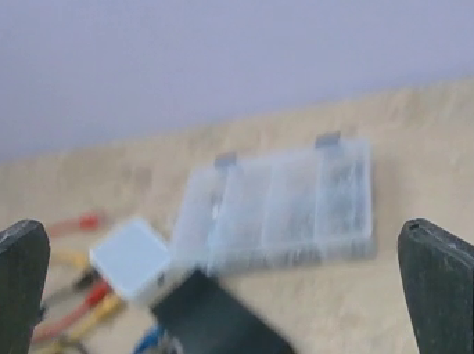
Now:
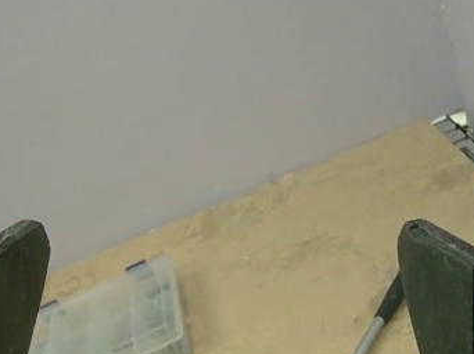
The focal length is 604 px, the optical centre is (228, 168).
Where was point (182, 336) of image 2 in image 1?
[367, 233]
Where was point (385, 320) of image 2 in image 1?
out of view
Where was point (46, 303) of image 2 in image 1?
[222, 154]
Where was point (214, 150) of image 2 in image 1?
[441, 22]
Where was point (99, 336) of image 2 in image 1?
[276, 210]
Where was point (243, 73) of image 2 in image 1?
out of view
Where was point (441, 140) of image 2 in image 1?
out of view
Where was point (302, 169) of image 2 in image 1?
out of view
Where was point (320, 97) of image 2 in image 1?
out of view
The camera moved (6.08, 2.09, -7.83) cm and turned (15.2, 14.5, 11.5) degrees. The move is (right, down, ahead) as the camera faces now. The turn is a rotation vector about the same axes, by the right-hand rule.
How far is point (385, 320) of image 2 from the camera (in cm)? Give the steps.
Same point in image 1: out of view, so can't triangulate
Depth by eye ≈ 54.4 cm
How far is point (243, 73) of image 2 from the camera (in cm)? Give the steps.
Same point in image 1: out of view, so can't triangulate
Depth by eye ≈ 75.8 cm
